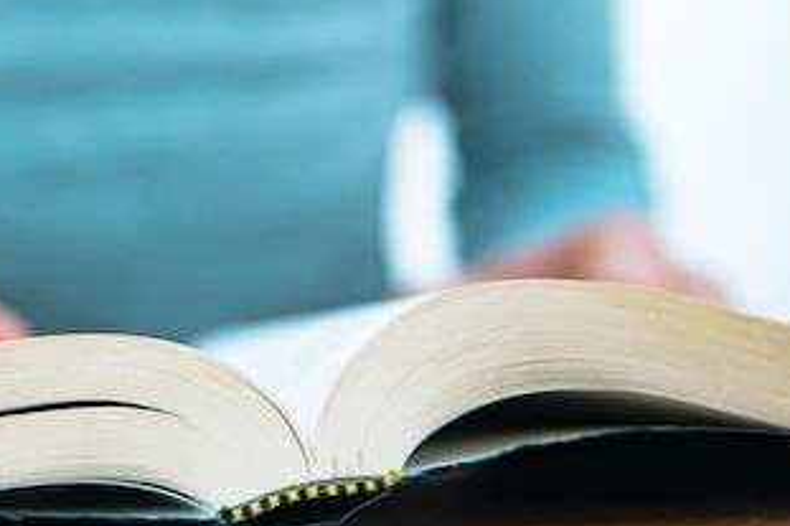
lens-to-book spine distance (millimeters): 478
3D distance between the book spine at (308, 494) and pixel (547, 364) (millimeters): 60
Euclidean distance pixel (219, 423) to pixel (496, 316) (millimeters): 65
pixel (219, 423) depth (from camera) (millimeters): 478
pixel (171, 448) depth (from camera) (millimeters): 477
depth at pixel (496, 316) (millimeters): 486
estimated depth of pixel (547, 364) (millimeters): 485
